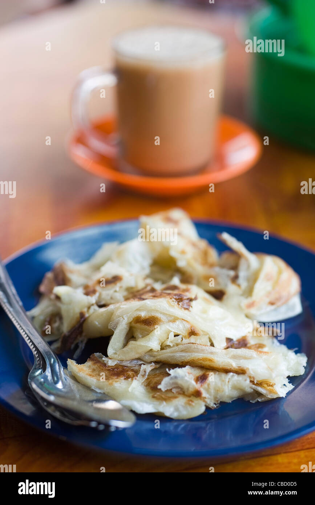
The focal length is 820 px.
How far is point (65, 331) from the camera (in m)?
0.444
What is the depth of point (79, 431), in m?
0.388
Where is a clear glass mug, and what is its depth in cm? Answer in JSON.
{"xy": [158, 101], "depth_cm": 57.7}
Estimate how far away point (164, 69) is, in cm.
56.6
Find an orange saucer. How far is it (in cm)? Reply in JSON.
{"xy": [218, 170], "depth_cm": 60.6}
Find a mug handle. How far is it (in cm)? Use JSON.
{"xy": [81, 109], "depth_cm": 60.5}
